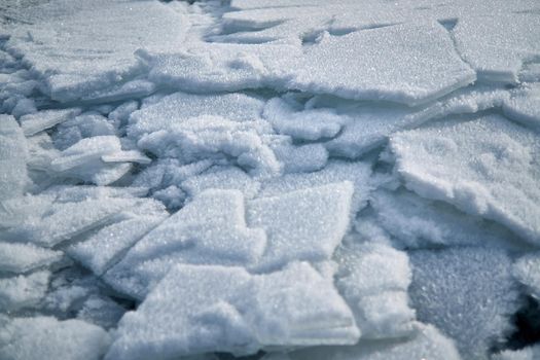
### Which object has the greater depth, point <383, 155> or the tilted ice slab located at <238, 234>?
Point <383, 155>.

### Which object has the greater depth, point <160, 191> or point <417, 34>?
Point <417, 34>.

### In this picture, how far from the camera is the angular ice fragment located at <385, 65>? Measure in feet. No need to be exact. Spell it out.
Five feet.

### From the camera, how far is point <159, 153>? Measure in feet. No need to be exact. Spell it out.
Five feet.

